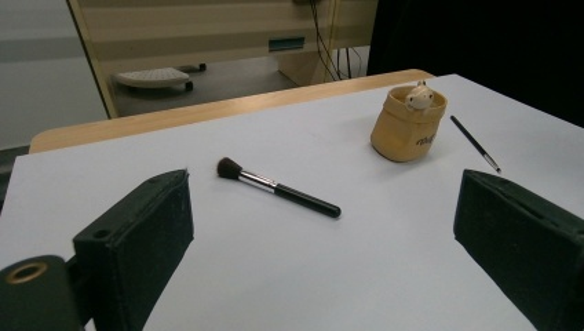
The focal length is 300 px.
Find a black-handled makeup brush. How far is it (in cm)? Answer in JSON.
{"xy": [230, 170], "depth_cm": 33.9}
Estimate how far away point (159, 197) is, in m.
0.076
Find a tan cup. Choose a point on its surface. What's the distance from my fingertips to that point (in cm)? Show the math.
Where the fingertips would meet: pixel (317, 184), depth ≈ 11.4 cm
Tan cup: pixel (407, 127), depth ≈ 36.4 cm
Forward = object depth − fingertip depth = 36.4 − 11.4 = 25.0 cm
Right of the fingertips ≈ 13.0 cm
Down from the fingertips ≈ -5.3 cm
Straight-line distance = √(forward² + right² + down²) = √(25.0² + 13.0² + (-5.3)²) = 28.7 cm
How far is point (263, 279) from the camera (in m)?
0.248
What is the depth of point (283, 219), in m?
0.301
